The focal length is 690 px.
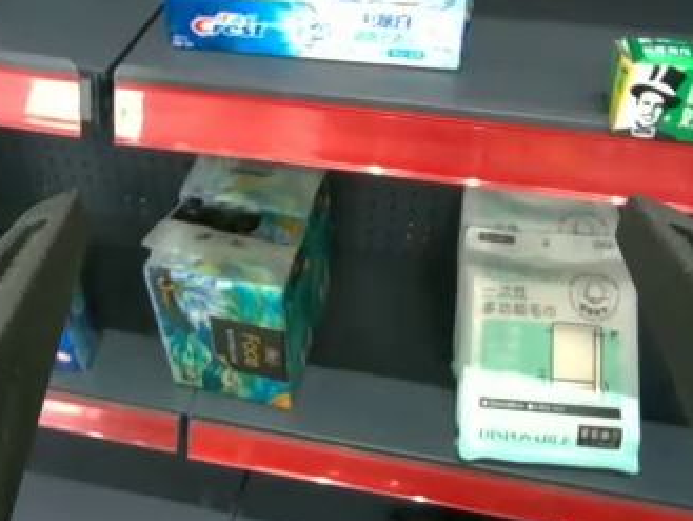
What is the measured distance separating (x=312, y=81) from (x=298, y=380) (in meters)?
0.377

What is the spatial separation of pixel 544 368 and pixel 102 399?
44.7cm

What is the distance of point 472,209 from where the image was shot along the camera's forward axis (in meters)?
0.771

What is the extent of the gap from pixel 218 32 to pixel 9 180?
54.4 centimetres

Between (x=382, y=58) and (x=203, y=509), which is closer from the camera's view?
(x=382, y=58)

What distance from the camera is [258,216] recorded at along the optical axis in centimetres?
64.8

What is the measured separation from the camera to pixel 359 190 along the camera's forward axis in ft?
2.754

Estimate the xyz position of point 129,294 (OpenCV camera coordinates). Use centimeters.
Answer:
(-25.5, 4.0, 80.4)

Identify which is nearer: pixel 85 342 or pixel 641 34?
pixel 641 34

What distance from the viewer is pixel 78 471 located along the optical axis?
101.5 centimetres

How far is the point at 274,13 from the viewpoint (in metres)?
0.446

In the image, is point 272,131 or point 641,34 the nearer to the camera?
point 272,131

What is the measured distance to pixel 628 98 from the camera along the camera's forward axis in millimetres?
401

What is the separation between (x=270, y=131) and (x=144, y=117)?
0.273ft

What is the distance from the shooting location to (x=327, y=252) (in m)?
0.796

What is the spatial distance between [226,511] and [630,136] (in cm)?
79.4

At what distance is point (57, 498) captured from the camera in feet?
3.241

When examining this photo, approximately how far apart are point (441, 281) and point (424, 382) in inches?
6.13

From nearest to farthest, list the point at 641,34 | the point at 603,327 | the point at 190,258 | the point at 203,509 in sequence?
the point at 641,34 → the point at 190,258 → the point at 603,327 → the point at 203,509

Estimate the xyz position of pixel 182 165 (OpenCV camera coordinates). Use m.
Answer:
(-0.196, -0.113, 0.815)

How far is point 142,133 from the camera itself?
44.0 centimetres

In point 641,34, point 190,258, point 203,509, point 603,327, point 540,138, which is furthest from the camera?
point 203,509

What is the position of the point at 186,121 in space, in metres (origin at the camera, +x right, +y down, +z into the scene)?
(-0.102, -0.089, 0.436)
